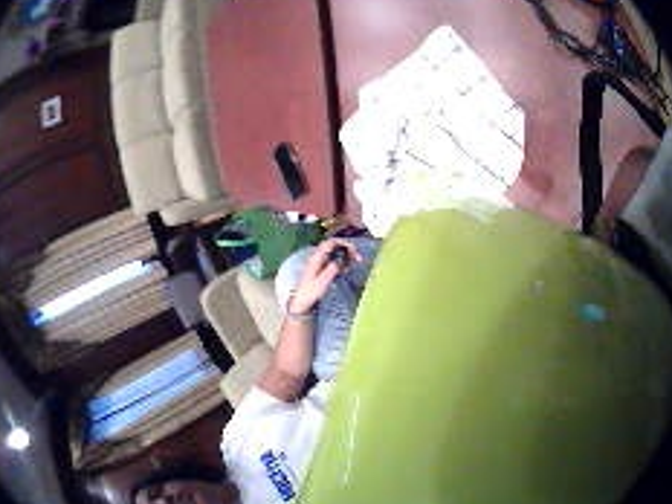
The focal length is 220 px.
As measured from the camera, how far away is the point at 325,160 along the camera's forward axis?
1.557 feet

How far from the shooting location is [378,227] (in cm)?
41.5

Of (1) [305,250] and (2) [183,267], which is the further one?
(2) [183,267]

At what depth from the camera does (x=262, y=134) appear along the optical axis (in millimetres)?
588

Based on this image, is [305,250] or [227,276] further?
[227,276]

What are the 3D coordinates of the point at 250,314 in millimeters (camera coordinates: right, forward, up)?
(-512, 1276, -381)

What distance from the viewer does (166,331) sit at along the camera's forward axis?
9.809 feet

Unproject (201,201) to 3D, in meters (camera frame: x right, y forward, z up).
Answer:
(-0.793, 1.169, 0.295)

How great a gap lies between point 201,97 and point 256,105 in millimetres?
814

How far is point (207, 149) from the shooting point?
3.528 feet

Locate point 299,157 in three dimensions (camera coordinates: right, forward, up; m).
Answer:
(-0.090, 0.527, 0.236)

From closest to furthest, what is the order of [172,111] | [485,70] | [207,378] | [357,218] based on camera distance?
[485,70] < [357,218] < [172,111] < [207,378]

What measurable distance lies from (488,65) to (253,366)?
155.6 centimetres

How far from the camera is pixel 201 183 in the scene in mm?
1116

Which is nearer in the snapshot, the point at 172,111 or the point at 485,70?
the point at 485,70

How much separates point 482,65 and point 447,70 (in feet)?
0.166

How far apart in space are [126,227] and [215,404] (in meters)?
2.606

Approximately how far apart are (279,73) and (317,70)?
0.445 feet

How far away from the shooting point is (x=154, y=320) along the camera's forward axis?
2.833 metres

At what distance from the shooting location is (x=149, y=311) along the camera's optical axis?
2.634 metres

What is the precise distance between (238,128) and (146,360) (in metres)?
3.941

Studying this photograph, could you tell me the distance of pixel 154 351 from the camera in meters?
2.753

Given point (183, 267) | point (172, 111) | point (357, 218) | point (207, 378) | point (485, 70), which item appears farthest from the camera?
point (207, 378)
